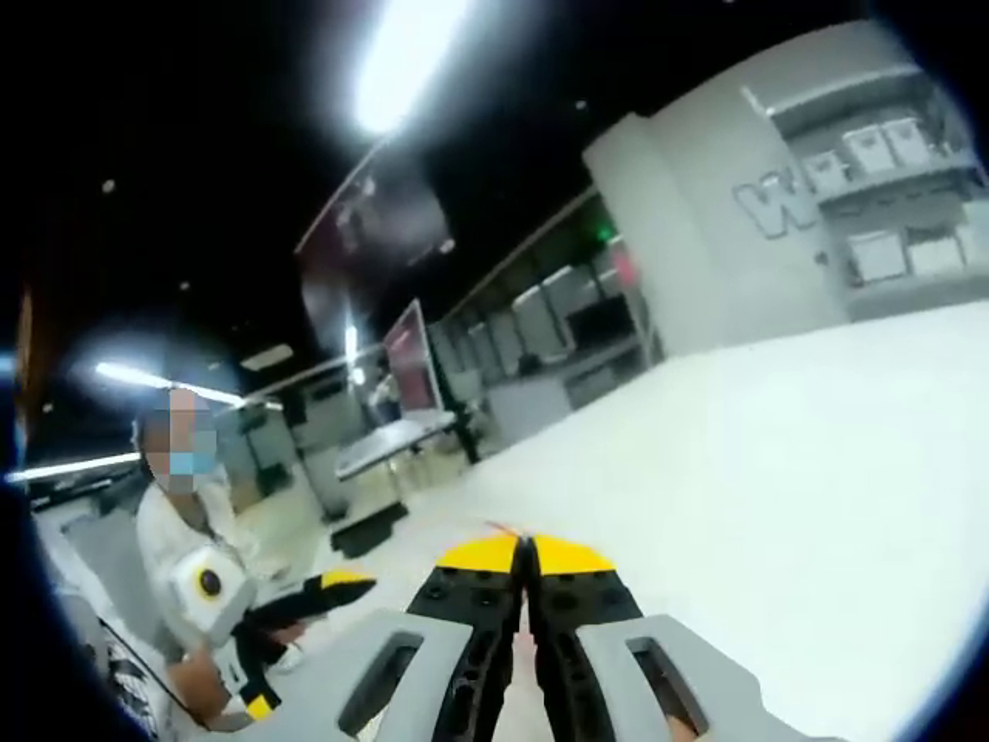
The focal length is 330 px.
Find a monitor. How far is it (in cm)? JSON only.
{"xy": [407, 343], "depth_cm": 70.4}
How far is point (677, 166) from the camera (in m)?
2.076
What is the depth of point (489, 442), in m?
3.324
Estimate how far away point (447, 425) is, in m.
0.629
